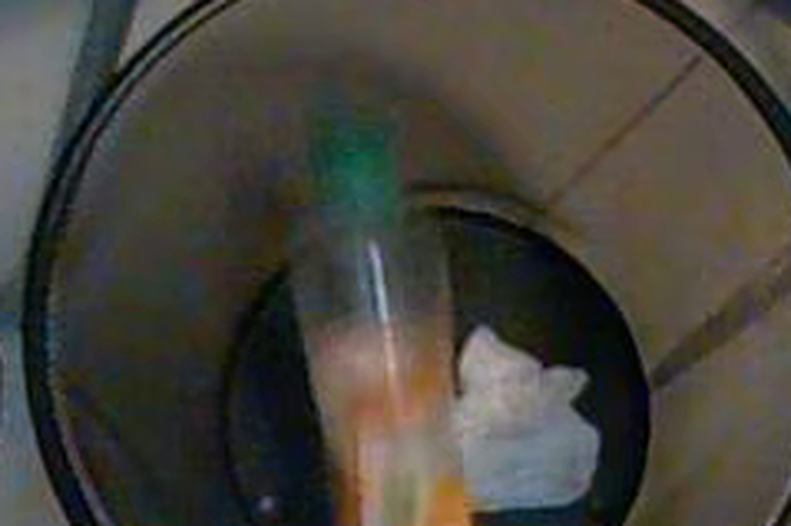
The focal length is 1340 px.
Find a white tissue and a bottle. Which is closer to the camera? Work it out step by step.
White tissue: at (534, 448), depth: about 59.4 cm
Bottle: at (372, 272), depth: about 52.0 cm
Compare the depths: 52.0 < 59.4
Answer: bottle
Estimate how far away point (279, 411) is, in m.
0.587
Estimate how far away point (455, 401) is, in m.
0.599
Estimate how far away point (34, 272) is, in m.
0.378
